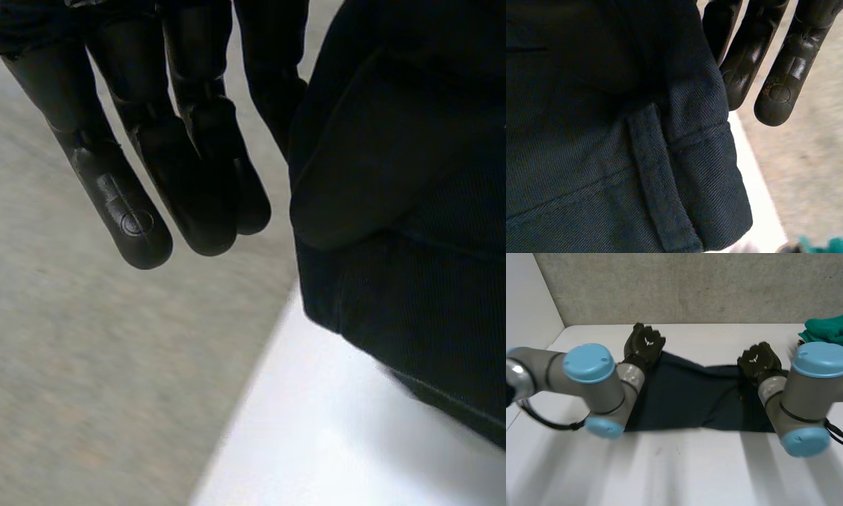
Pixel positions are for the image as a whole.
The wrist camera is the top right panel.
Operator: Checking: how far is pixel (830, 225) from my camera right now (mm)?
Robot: 594
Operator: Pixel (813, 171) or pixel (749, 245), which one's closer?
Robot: pixel (749, 245)
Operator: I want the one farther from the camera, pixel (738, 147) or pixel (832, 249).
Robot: pixel (738, 147)
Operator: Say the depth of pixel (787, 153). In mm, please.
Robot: 610
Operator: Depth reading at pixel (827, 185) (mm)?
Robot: 583
